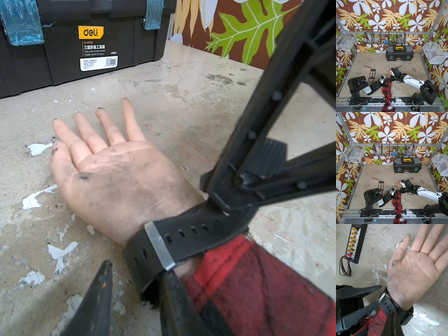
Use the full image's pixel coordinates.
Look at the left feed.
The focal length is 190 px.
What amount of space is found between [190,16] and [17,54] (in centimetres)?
61.1

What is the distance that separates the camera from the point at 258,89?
0.273 feet

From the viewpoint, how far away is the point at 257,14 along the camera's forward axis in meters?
0.544

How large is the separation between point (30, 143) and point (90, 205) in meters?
0.158

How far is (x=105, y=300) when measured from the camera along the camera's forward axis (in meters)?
0.074

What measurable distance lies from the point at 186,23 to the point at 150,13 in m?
0.374

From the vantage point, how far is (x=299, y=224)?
19.4 centimetres

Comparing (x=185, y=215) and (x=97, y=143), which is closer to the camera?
(x=185, y=215)

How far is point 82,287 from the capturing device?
0.394ft

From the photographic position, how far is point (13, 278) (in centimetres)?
11.3

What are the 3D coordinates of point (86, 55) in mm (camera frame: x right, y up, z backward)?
(-149, 191, -321)

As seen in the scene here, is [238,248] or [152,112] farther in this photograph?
[152,112]

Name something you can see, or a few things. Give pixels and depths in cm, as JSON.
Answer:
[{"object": "black strap", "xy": [189, 230], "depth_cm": 9.6}]

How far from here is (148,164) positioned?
0.137 meters

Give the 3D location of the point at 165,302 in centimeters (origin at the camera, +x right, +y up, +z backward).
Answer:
(-0.1, -5.2, -7.9)

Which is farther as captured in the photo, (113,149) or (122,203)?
(113,149)

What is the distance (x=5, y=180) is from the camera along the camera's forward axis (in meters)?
0.161

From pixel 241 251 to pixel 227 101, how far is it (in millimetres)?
312
